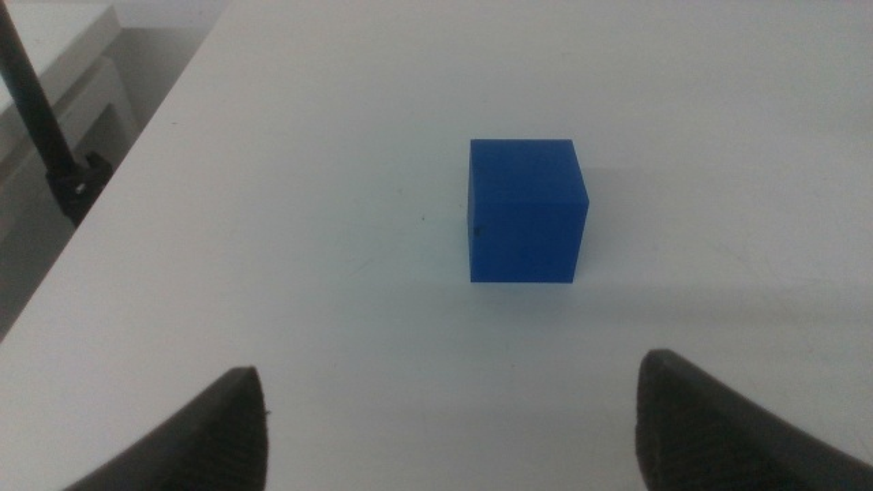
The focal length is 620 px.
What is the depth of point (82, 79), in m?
0.539
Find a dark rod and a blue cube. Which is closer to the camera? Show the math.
Dark rod: pixel (19, 75), depth ~ 40.4 cm
Blue cube: pixel (528, 197), depth ~ 25.7 cm
Comparison: 25.7 < 40.4
Closer: blue cube
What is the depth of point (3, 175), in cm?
42.0
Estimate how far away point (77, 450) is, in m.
0.230
